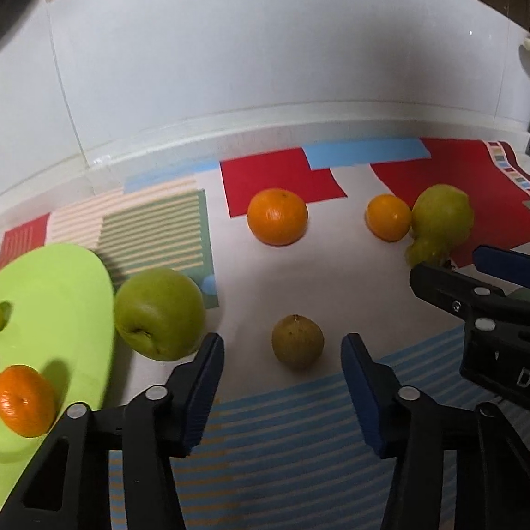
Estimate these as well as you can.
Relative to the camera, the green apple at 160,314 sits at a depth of 12 centimeters.
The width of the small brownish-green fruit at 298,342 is 3 centimeters.
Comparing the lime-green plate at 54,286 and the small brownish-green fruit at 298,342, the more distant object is the lime-green plate.
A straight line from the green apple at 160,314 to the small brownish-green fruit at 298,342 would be 6 centimeters long.
